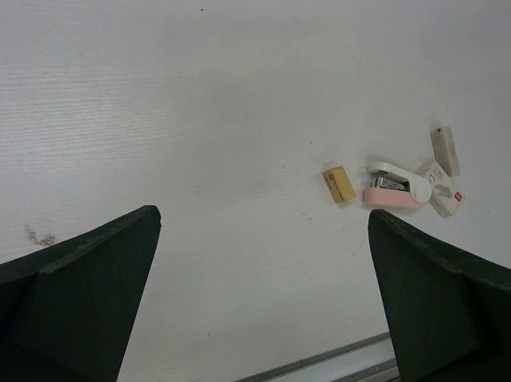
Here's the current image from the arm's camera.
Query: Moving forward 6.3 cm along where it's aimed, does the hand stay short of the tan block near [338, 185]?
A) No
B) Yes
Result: B)
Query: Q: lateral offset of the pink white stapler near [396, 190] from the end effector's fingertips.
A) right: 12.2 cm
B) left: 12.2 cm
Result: A)
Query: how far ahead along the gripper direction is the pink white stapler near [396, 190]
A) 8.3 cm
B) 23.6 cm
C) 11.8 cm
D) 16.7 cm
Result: C)
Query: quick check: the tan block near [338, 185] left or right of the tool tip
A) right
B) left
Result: A)
